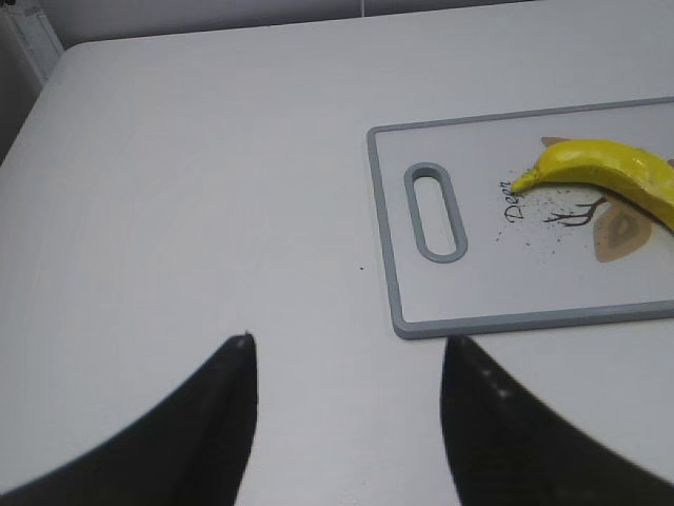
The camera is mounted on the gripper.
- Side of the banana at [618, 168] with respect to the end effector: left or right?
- For the banana at [618, 168], it's right.
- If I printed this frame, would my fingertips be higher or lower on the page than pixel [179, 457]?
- In the frame, the fingertips appear higher than pixel [179, 457].
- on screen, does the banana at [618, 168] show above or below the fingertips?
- The banana at [618, 168] appears above the fingertips in the photo.
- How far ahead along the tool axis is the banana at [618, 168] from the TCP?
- Looks like 30.6 centimeters.
